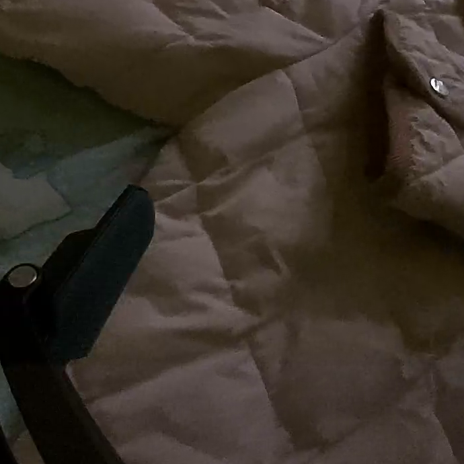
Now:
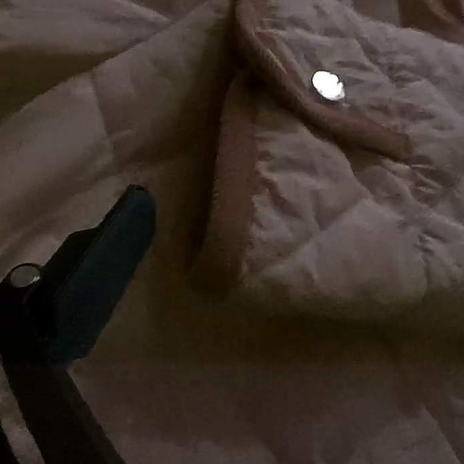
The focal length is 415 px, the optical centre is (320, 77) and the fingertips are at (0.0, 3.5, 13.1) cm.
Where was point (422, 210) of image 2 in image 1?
out of view
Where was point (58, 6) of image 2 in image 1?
[256, 22]
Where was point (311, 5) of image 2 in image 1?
[424, 40]
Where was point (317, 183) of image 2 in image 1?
[441, 138]
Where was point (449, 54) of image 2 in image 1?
out of view
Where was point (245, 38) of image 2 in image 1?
[394, 51]
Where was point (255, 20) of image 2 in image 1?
[396, 43]
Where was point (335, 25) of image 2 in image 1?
[437, 54]
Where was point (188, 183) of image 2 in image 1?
[351, 143]
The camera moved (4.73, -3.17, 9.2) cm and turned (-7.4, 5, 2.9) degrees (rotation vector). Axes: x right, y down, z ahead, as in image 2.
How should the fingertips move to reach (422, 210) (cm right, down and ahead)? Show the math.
Match in image 1: out of view, so can't triangulate
Estimated depth ≈ 14.0 cm
Right of the camera ≈ 3.6 cm
Down from the camera ≈ 4.8 cm
From the fingertips = (right, down, depth) − fingertips = (3.6, 4.8, 14.0) − (0.0, 3.5, 13.1) = (3.6, 1.3, 0.9) cm
Between the fingers? maybe
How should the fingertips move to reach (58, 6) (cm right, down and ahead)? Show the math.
Match in image 1: (256, 22)
Lens distortion: too large to triangulate
Estimated depth ≈ 14.3 cm
Right of the camera ≈ -10.7 cm
Down from the camera ≈ -2.9 cm
From the fingertips = (right, down, depth) − fingertips = (-10.7, -2.9, 14.3) − (0.0, 3.5, 13.1) = (-10.7, -6.4, 1.2) cm
Between the fingers? no
